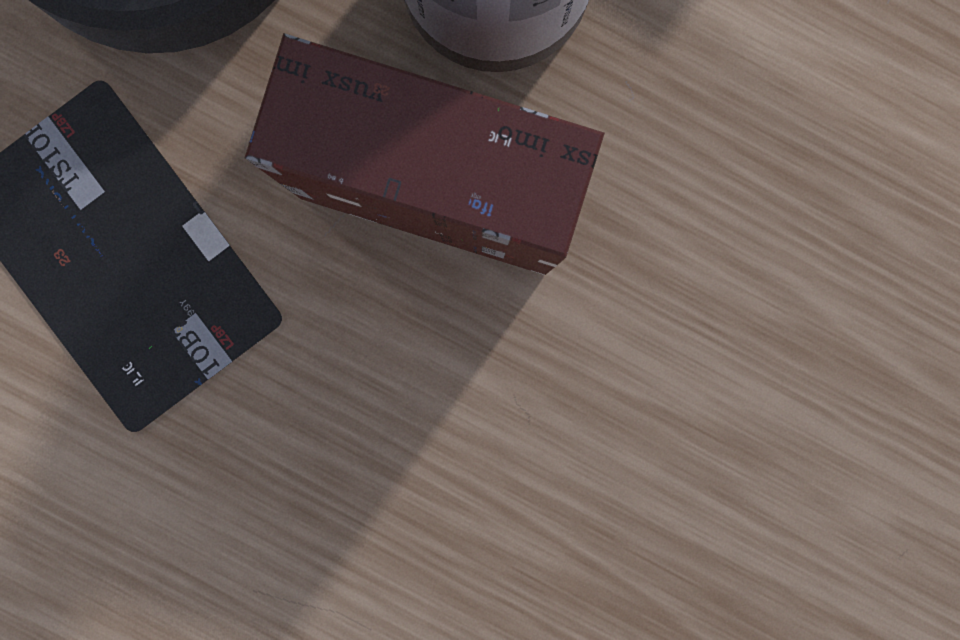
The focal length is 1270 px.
- What is the distance between the camera and point [402, 168] in m?
- 0.270m or so.
- How far away from the viewer does the box at [423, 155] sit in m?
- About 0.270m.
- does the camera sit more than 0.63m from the card at [123, 258]
Reply YES or NO.
- NO.
